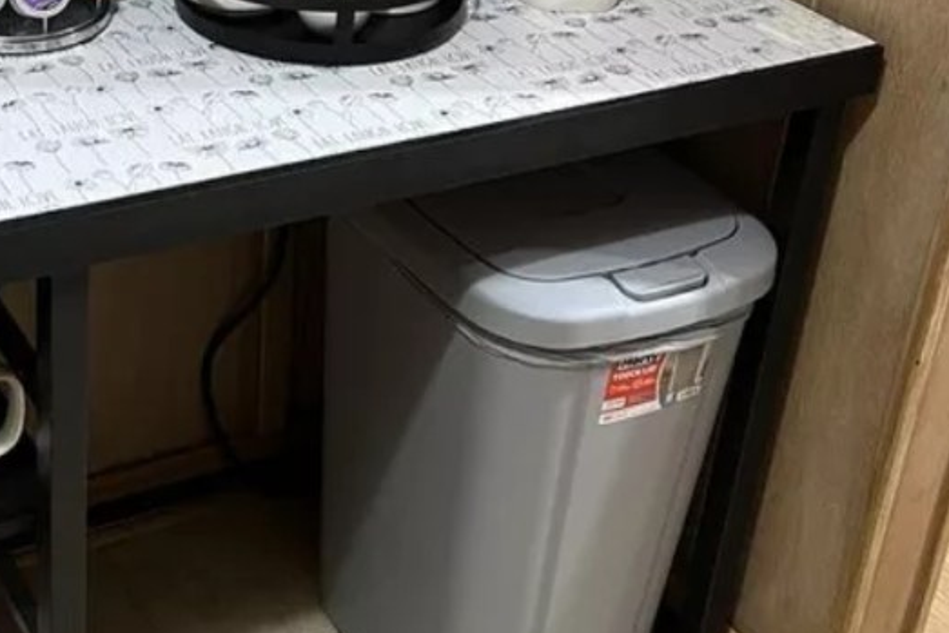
Can you measure the gray trash can at (525, 436) to the black round tray at (349, 9)? No need to be exact.
0.4 meters
How far does the black round tray at (349, 9) lie from the point of view of this shot? No need to be exact.
2.2 meters
Not the pixel distance, the real one: how far is the surface at (372, 149) from the trash can lid at (583, 253)? No need to be exact.
0.3 meters
Say the depth of the trash can lid at (583, 253). No need to be exact.
2.3 meters
What depth does the camera see the gray trash can at? No need to be exact.
2.3 meters
the depth at the surface at (372, 149)? No need to be exact.
2.1 meters
Depth to the surface at (489, 532), please. No need to be exact.
2.4 meters
What's the depth to the surface at (227, 133)? No need to be exact.
2.1 meters
